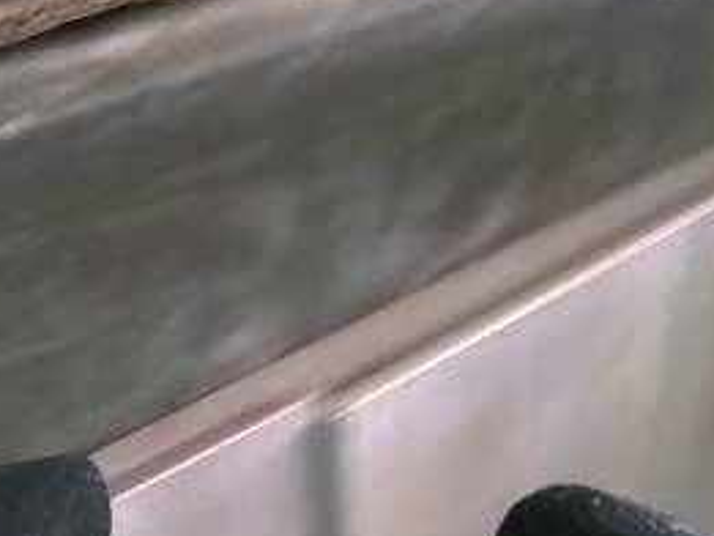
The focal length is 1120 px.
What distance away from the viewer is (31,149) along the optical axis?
20.7 cm

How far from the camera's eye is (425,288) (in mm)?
308

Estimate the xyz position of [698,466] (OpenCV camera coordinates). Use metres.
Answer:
(0.139, 0.082, 0.469)

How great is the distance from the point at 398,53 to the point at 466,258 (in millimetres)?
69

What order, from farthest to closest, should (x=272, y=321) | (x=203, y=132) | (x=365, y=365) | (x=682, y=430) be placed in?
(x=682, y=430)
(x=365, y=365)
(x=272, y=321)
(x=203, y=132)

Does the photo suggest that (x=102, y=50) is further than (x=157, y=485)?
No

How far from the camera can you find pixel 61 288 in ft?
0.73

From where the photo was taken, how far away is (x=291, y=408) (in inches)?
11.24

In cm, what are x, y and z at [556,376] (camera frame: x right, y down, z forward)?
(6.3, 3.5, 36.3)

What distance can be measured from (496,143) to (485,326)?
5.4cm

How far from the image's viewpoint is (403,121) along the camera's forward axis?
27.5 cm

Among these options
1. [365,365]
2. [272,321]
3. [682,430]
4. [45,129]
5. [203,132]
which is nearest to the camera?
[45,129]

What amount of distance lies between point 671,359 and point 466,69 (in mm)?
174

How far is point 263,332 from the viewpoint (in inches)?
10.59

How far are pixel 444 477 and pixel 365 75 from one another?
0.14 m

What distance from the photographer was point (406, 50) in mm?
268

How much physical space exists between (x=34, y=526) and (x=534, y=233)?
268mm

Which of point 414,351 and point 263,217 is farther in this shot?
point 414,351

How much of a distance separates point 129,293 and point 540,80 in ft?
0.43

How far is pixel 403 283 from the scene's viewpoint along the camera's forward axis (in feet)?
0.98

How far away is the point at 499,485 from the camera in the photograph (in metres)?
0.36

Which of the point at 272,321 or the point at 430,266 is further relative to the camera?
the point at 430,266

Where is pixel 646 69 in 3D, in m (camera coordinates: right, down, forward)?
(0.082, -0.055, 0.339)
